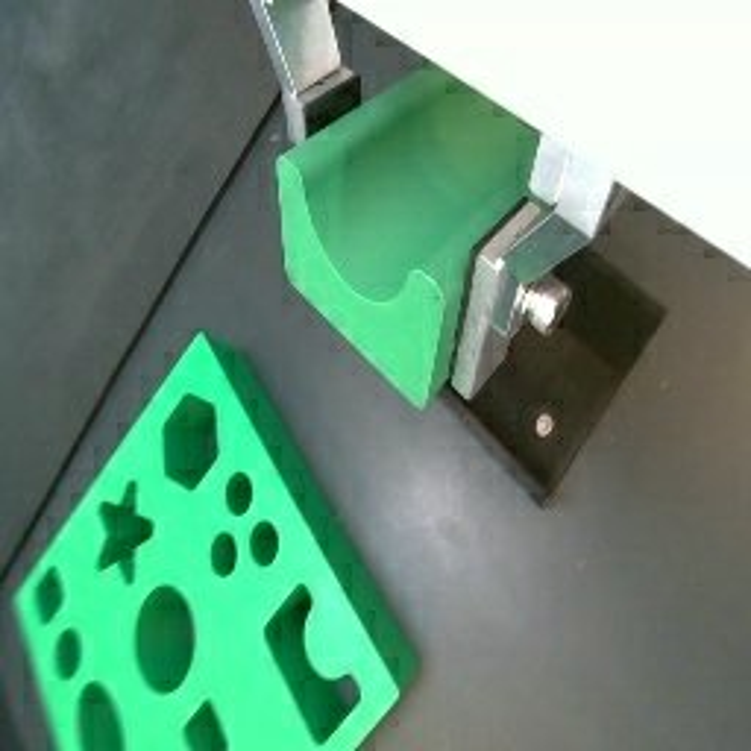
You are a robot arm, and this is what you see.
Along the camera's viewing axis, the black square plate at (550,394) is 11 in out.
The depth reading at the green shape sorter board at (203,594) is 12 in.
